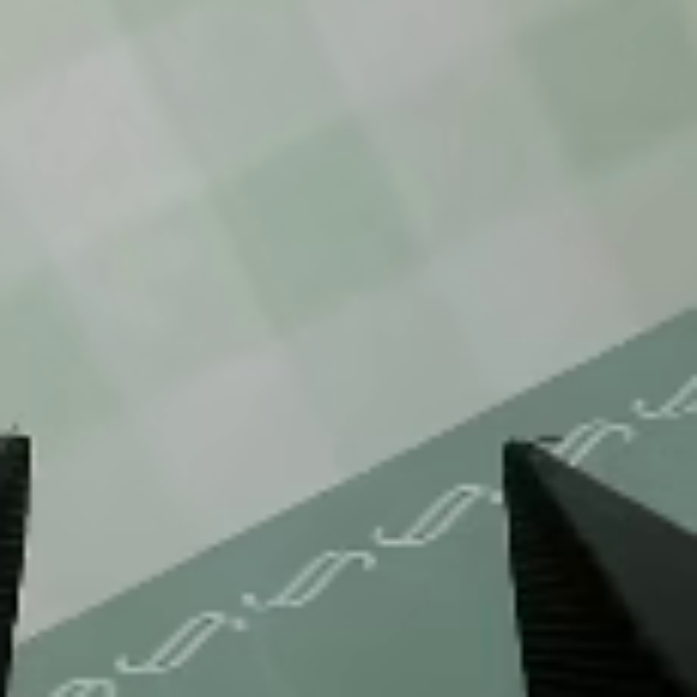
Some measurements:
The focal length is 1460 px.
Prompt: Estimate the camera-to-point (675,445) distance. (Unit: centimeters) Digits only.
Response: 35.9

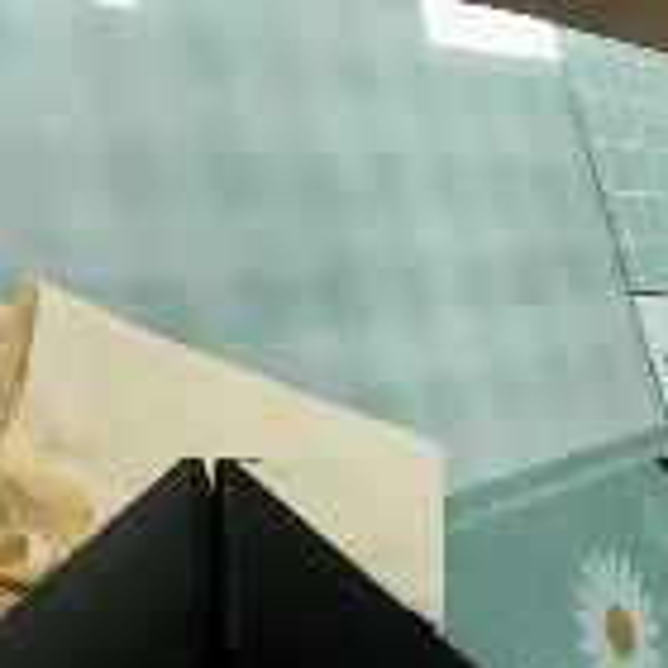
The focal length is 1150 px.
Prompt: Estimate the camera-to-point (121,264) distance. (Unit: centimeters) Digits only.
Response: 58.7

